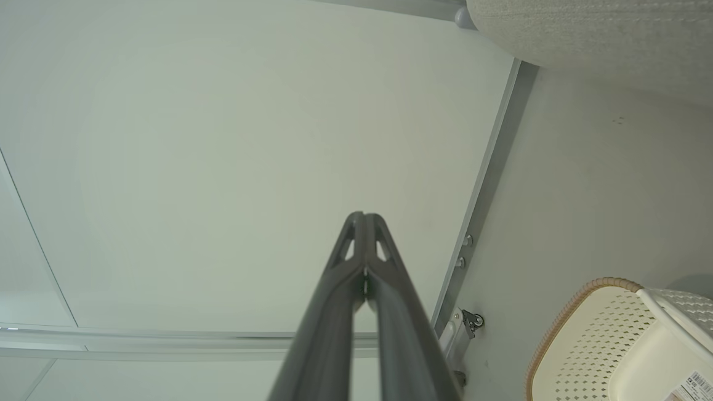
How far are the surface at column 194, row 320 and the surface at column 258, row 165 from each other? Use a full sentence. -> The straight-line distance between the surface at column 194, row 320 and the surface at column 258, row 165 is 516 mm.
Distance of the surface at column 33, row 0 from the lens? Use a full sentence. -> The range from the camera to the surface at column 33, row 0 is 437 mm.
What depth does the camera see the surface at column 33, row 18 at? Use a full sentence. -> The estimated depth of the surface at column 33, row 18 from the camera is 451 mm.
Estimate depth: the surface at column 194, row 320. Use a full sentence. -> In camera coordinates, the surface at column 194, row 320 has a depth of 825 mm.
I'm trying to tell which is farther from the camera, the surface at column 97, row 64 or the surface at column 32, row 175. Use a full sentence. -> Ranking the surface at column 97, row 64 and the surface at column 32, row 175 by depth, the farther comes out as the surface at column 32, row 175.
What's the camera's distance to the surface at column 344, row 110? Use a full sentence. -> Judging by eye, the surface at column 344, row 110 is 584 mm from the camera.
How far would I have to move to get from the surface at column 32, row 175 to the surface at column 97, row 64 in a straight line? Use a full sentence. -> Taking depth into account, the surface at column 32, row 175 and the surface at column 97, row 64 are 289 mm apart.
